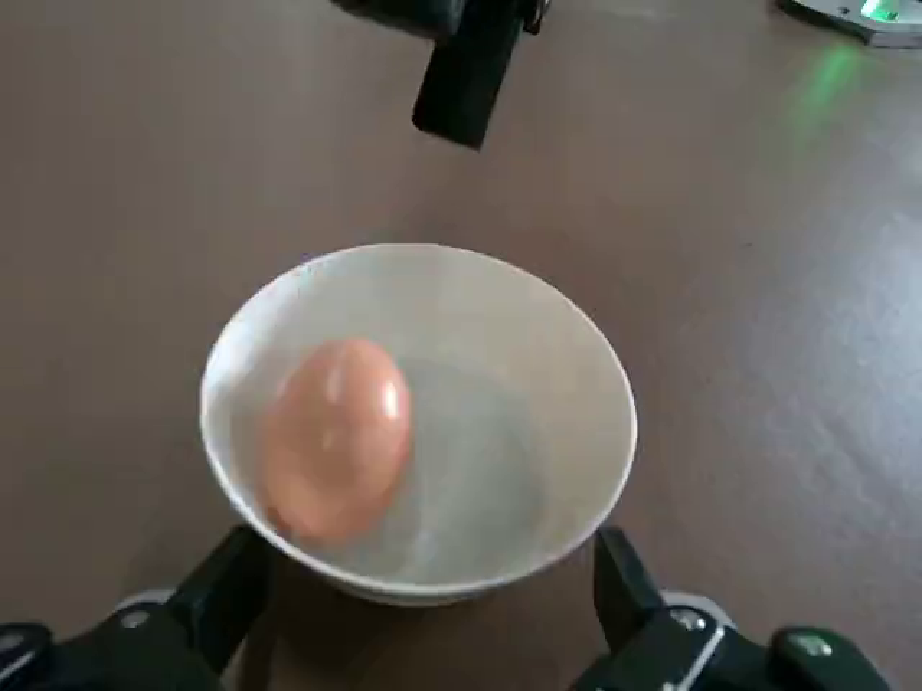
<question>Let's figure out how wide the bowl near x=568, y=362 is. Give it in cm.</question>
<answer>about 11.5 cm</answer>
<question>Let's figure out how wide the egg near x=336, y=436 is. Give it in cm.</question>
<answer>about 4.2 cm</answer>
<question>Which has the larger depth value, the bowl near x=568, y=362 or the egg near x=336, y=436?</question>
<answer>the bowl</answer>
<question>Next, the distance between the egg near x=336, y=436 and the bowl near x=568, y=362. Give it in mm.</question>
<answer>about 79 mm</answer>
